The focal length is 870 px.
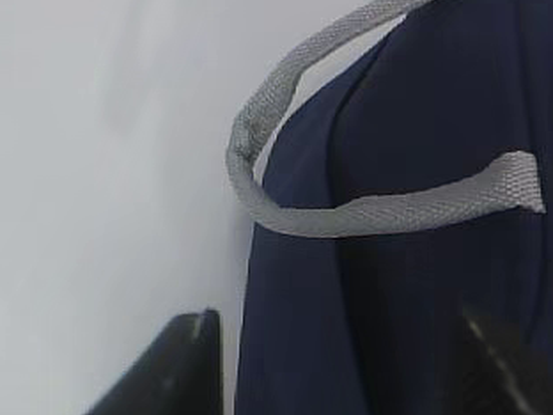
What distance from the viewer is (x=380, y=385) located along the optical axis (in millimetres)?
298

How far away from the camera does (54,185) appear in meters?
0.429

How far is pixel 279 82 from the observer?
35.5 cm

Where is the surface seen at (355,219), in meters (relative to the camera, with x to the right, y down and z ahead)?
(0.027, 0.004, 0.300)

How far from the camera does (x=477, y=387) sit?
100 mm

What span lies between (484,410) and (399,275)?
204 millimetres

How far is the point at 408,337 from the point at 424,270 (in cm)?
2.3

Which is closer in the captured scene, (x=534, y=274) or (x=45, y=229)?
(x=534, y=274)

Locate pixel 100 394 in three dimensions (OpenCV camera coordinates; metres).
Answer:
(-0.076, 0.080, 0.390)

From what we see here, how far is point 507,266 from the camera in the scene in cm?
25.8

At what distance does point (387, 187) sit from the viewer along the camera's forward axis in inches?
12.81

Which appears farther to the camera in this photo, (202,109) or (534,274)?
(202,109)

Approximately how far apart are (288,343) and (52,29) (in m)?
0.227

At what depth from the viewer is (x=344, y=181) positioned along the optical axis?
0.358 meters

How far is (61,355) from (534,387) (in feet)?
1.059

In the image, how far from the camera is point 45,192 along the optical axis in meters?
0.425

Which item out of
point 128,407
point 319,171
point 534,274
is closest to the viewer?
point 128,407

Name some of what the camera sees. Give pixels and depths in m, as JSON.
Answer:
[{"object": "lunch bag", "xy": [463, 281], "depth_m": 0.274}]
